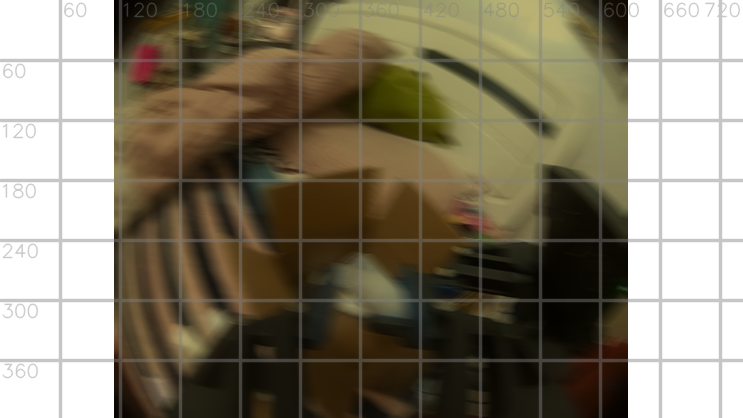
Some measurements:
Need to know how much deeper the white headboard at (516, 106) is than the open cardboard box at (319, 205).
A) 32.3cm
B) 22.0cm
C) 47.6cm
B)
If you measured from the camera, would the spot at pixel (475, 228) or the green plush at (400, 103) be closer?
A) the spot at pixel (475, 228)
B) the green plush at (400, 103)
A)
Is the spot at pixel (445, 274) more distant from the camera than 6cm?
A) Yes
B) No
A)
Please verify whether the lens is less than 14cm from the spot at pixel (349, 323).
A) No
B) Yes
A)
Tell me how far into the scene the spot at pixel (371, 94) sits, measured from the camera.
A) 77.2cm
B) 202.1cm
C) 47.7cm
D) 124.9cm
C)
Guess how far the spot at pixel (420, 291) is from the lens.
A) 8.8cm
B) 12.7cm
A)
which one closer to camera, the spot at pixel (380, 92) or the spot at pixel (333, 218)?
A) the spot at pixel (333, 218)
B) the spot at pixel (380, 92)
A)
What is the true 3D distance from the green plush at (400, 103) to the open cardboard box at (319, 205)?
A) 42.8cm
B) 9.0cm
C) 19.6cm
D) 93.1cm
A)
